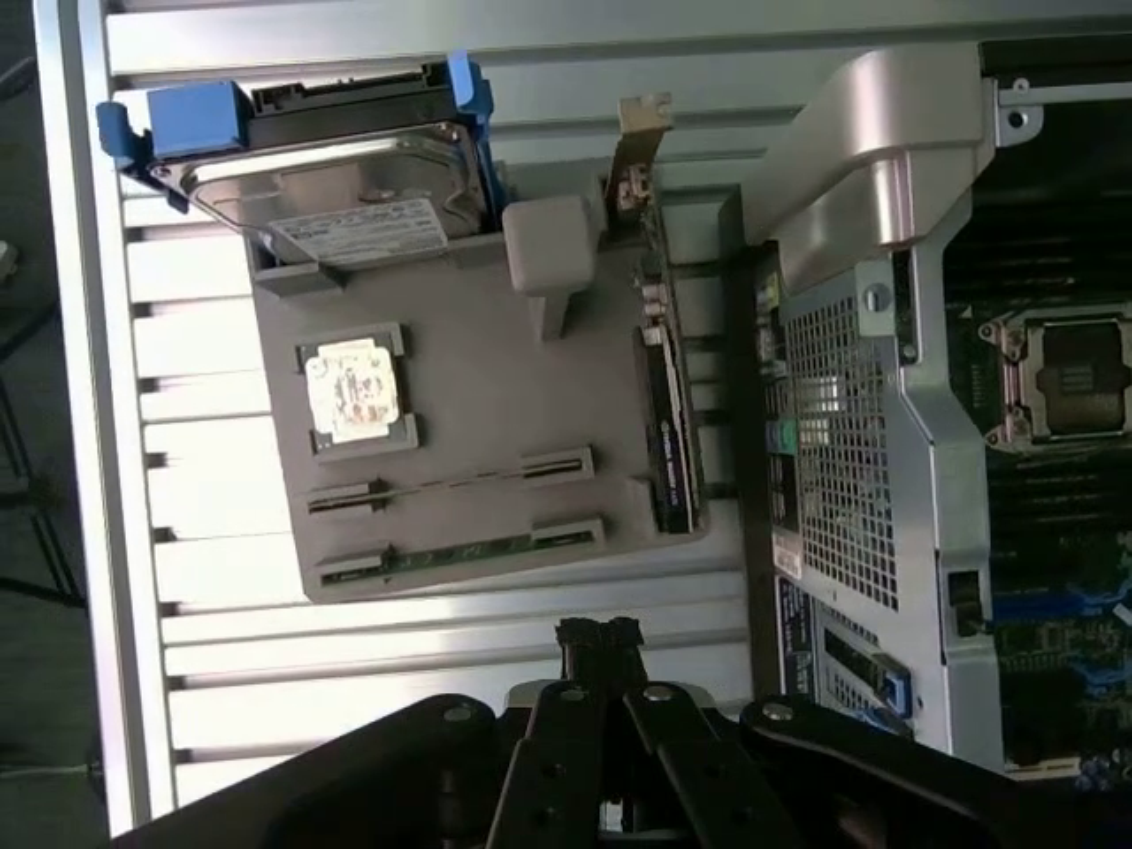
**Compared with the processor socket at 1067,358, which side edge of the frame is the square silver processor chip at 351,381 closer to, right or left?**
left

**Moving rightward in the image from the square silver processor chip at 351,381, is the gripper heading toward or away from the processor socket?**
toward

